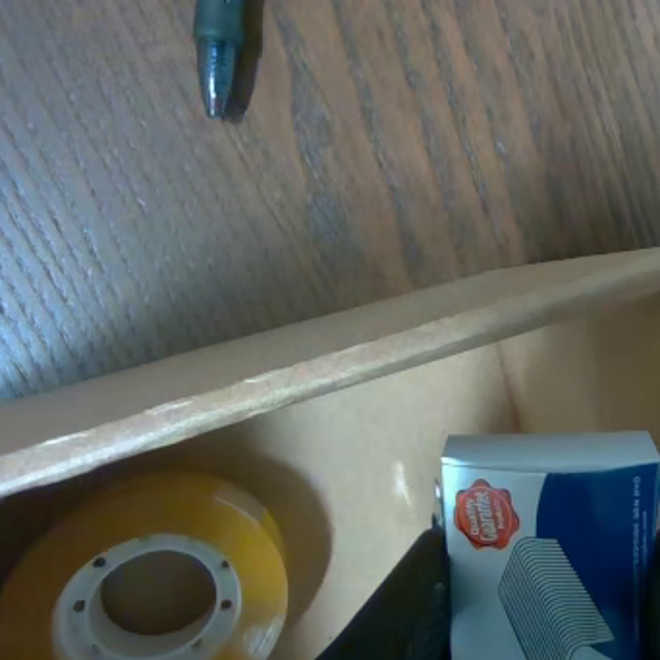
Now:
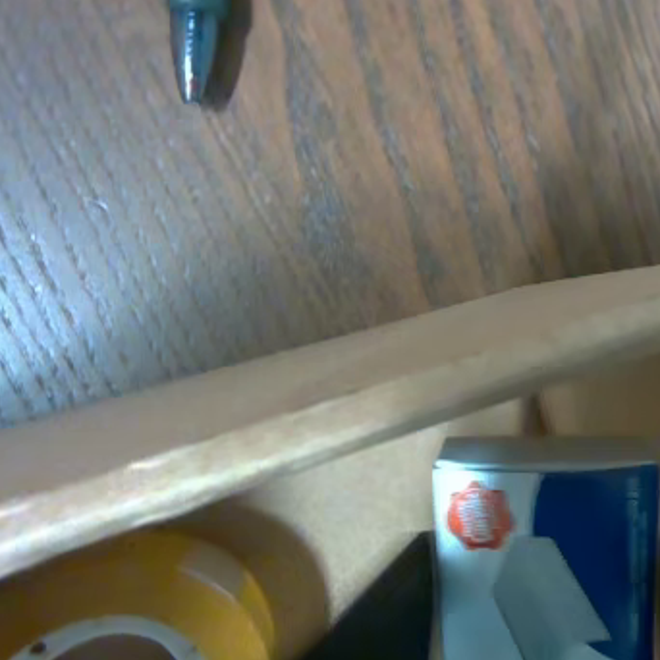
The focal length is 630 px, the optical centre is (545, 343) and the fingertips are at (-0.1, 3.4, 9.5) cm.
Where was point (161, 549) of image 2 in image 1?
[194, 484]
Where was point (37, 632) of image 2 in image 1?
[98, 549]
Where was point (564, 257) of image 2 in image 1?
[527, 245]
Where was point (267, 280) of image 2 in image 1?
[277, 265]
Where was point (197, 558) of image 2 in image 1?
[225, 491]
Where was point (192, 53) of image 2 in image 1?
[215, 76]
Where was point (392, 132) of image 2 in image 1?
[381, 140]
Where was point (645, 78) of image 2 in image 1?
[598, 92]
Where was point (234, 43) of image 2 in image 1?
[248, 66]
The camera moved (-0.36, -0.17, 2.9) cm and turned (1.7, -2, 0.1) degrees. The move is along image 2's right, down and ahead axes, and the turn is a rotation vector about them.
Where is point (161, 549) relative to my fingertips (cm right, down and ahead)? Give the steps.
Match in image 1: (194, 484)
Lens distortion: small
Corrected for the turn = (194, 484) rotated by (-1.7, 2, -0.1) degrees = (220, 502)
Shift in x = 220 - 161 = 59 px
Pixels from centre = 220 - 545 = -325 px
Depth = (focal length * move right - pixels from centre * move ahead) / shift = (630 * (-0.36) - (-325) * 2.9) / 59 = (-226.8 - (-942.5)) / 59 = 715.7 / 59 = 12.1 cm
Right of the camera = (x - centre x) * depth / focal length = (161 - 545) * 12.1 / 630 = -7.4 cm
Down from the camera = (y - centre y) * depth / focal length = (549 - 343) * 12.1 / 630 = 4.0 cm
Offset = (right, down, depth) - fingertips = (-7.4, 4.0, 12.1) - (-0.1, 3.4, 9.5) = (-7.3, 0.6, 2.6) cm
Would the fingertips close on that exact spot? no
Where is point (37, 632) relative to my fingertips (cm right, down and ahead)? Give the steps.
Match in image 1: (98, 549)
Lens distortion: small
Corrected for the turn = (98, 549) rotated by (-1.7, 2, -0.1) degrees = (126, 565)
Shift in x = 126 - 37 = 89 px
Pixels from centre = 126 - 545 = -419 px
Depth = (focal length * move right - pixels from centre * move ahead) / shift = (630 * (-0.36) - (-419) * 2.9) / 89 = (-226.8 - (-1215.1)) / 89 = 988.3 / 89 = 11.1 cm
Right of the camera ~ -9.1 cm
Down from the camera ~ 5.2 cm
Offset = (right, down, depth) - fingertips = (-9.1, 5.2, 11.1) - (-0.1, 3.4, 9.5) = (-9.0, 1.8, 1.6) cm
Would the fingertips close on that exact spot? no
